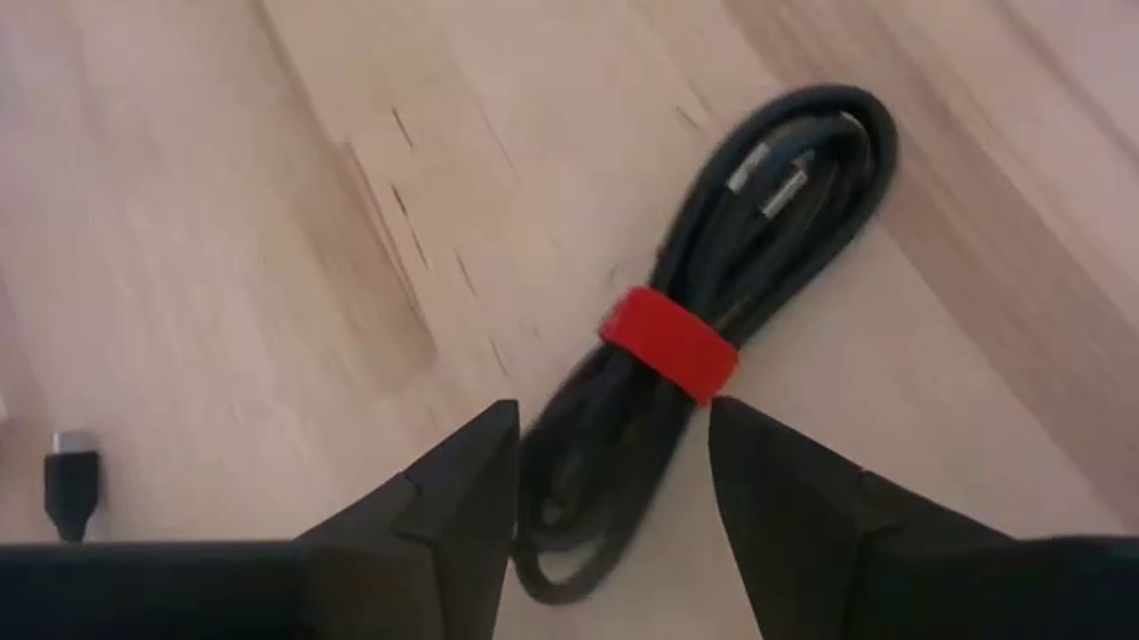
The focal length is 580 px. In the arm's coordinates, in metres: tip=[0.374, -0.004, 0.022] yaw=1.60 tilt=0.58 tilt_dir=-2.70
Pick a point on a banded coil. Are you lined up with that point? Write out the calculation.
Banded coil: pixel (714, 384)
Where the gripper would land: (628, 421)
Offset right in the picture ≈ 0.017 m
Offset up in the picture ≈ 0.008 m
Picture right, in the arm's axes = (cos(yaw), sin(yaw)) = (cos(1.60), sin(1.60)) = (-0.029, 1.000)
Picture up, in the arm's axes = (-sin(yaw), cos(yaw)) = (-1.000, -0.029)
Move = offset right × picture right + offset up × picture up = 0.017 × (-0.029, 1.000) + 0.008 × (-1.000, -0.029) = (-0.008, 0.017) m
Goal = tip + move = (0.374, -0.004) + (-0.008, 0.017) = (0.366, 0.013) m
Length of the move = √((-0.008)² + 0.017²) = 0.019 m
Lined up (within 0.02 m)? 0.019 < 0.02, so yes
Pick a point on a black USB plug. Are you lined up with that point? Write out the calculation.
Black USB plug: pixel (73, 479)
Where the gripper would land: (628, 421)
Offset right in the picture ≈ -0.162 m
Offset up in the picture ≈ -0.017 m
Picture right, in the arm's axes = (cos(yaw), sin(yaw)) = (cos(1.60), sin(1.60)) = (-0.029, 1.000)
Picture up, in the arm's axes = (-sin(yaw), cos(yaw)) = (-1.000, -0.029)
Move = offset right × picture right + offset up × picture up = -0.162 × (-0.029, 1.000) + (-0.017) × (-1.000, -0.029) = (0.022, -0.162) m
Goal = tip + move = (0.374, -0.004) + (0.022, -0.162) = (0.396, -0.166) m
Length of the move = √(0.022² + (-0.162)²) = 0.163 m
Lined up (within 0.02 m)? 0.163 ≥ 0.02, so no
